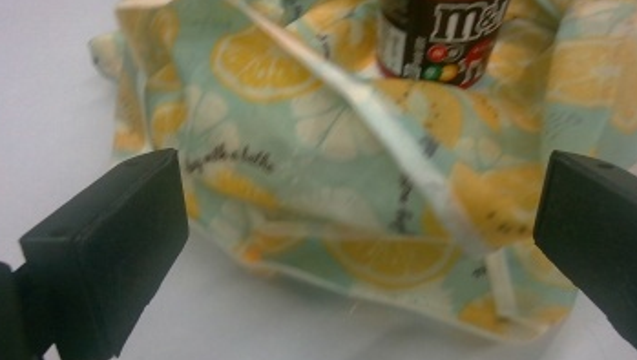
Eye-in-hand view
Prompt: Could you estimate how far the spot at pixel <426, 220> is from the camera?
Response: 12.4 cm

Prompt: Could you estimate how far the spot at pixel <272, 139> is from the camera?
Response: 14.1 cm

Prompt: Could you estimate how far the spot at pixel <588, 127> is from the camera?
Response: 13.7 cm

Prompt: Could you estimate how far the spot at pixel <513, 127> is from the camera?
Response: 18.9 cm

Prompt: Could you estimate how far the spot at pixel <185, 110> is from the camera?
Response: 15.8 cm

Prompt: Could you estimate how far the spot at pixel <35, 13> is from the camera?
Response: 29.7 cm

